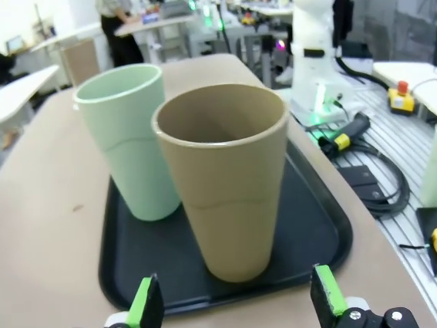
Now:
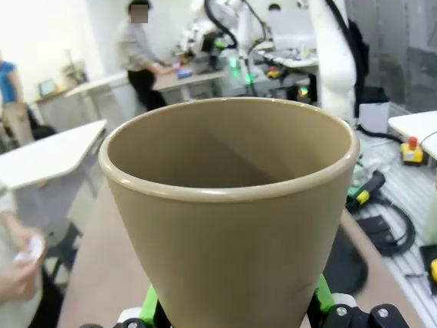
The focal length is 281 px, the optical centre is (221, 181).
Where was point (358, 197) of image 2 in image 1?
[336, 141]
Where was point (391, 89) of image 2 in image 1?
[375, 49]
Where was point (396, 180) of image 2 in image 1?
[383, 127]
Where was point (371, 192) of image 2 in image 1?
[353, 137]
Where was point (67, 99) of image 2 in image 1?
[34, 53]
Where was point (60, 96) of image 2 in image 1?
[26, 52]
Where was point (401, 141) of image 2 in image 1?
[388, 86]
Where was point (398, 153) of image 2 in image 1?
[385, 99]
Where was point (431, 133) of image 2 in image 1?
[424, 80]
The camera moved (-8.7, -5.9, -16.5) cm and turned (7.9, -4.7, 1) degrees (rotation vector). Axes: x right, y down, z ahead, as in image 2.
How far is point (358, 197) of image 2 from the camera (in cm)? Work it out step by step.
Match in image 1: (336, 141)
Lens distortion: too large to triangulate
Estimated depth ≈ 72.4 cm
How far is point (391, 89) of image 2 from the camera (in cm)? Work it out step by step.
Match in image 1: (375, 49)
Lens distortion: too large to triangulate
Estimated depth ≈ 333.2 cm
